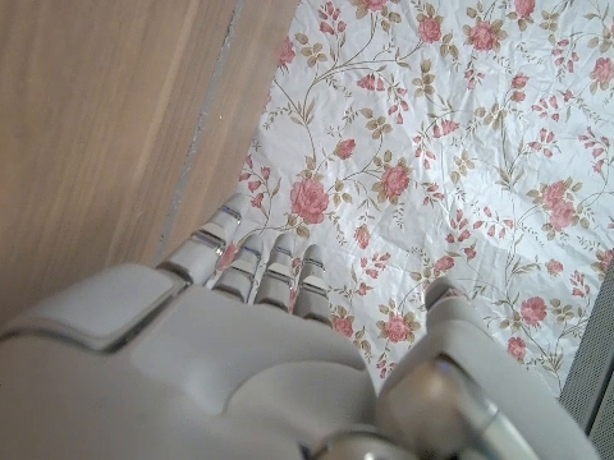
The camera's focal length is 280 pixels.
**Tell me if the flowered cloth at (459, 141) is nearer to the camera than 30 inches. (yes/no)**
yes

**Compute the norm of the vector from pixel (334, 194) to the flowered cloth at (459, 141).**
approximately 11.1 inches

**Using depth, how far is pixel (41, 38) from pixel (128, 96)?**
approximately 2.3 inches

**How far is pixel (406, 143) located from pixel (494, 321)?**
approximately 15.9 inches

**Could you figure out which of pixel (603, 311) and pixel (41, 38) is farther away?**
pixel (603, 311)

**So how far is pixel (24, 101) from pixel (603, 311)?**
approximately 70.7 inches

